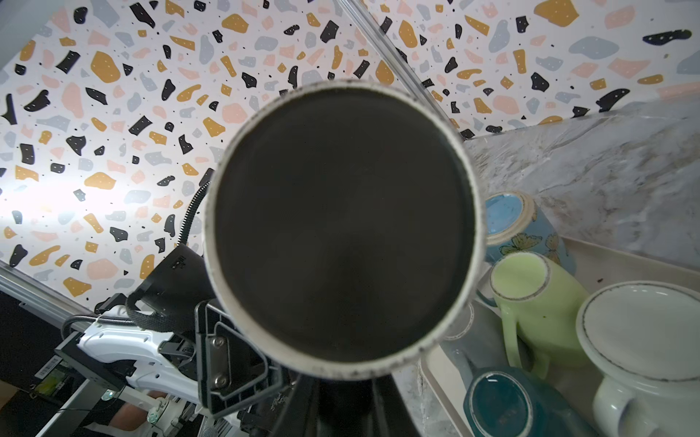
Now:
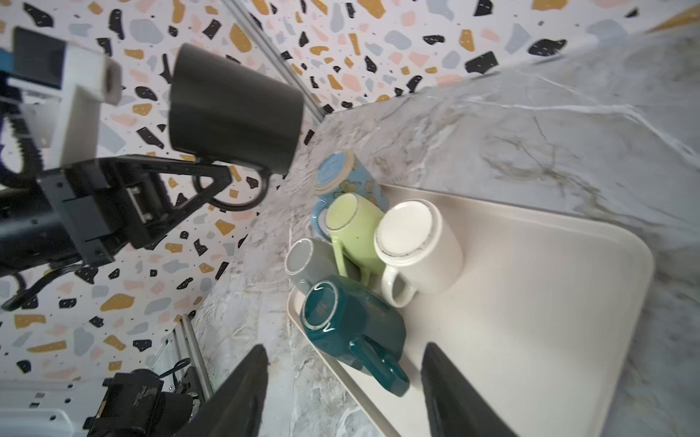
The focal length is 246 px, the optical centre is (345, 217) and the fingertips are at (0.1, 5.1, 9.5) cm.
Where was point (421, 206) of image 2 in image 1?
[685, 299]
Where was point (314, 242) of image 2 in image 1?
[474, 305]
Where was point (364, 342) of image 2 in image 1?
out of view
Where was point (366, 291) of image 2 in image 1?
[571, 410]
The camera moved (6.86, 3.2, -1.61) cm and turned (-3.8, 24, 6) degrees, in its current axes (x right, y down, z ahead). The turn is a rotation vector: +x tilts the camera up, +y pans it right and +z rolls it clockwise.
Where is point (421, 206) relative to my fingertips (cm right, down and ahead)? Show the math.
Same point in image 1: (685, 299)
Lens distortion: small
Corrected for the turn = (685, 299) rotated by (3.8, -24, -6) degrees = (489, 238)
Shift in x = 489 - 421 = 68 px
Pixels from centre = 489 - 345 = 144 px
Depth = (focal length × move right - pixels from centre × move ahead) / shift = (246 × 6.86 - 144 × (-1.61)) / 68 = (1687.56 - (-231.84)) / 68 = 1919.4 / 68 = 28.2 cm
Right of the camera = (x - centre x) × depth / focal length = (421 - 345) × 28.2 / 246 = 8.7 cm
Down from the camera = (y - centre y) × depth / focal length = (206 - 217) × 28.2 / 246 = -1.3 cm
From the fingertips = (right, down, depth) - fingertips = (8.7, -1.3, 28.2) - (0.1, 5.1, 9.5) = (8.6, -6.4, 18.7) cm
Would the fingertips close on that exact spot? no
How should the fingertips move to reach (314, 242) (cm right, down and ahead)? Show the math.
Same point in image 1: (474, 305)
Lens distortion: small
Corrected for the turn = (474, 305) rotated by (3.8, -24, -6) degrees = (366, 271)
Shift in x = 366 - 314 = 52 px
Pixels from centre = 366 - 345 = 21 px
Depth = (focal length × move right - pixels from centre × move ahead) / shift = (246 × 6.86 - 21 × (-1.61)) / 52 = (1687.56 - (-33.81)) / 52 = 1721.37 / 52 = 33.1 cm
Right of the camera ≈ -4.1 cm
Down from the camera ≈ 3.2 cm
From the fingertips = (right, down, depth) - fingertips = (-4.1, 3.2, 33.1) - (0.1, 5.1, 9.5) = (-4.2, -1.9, 23.6) cm
Would the fingertips close on that exact spot? no
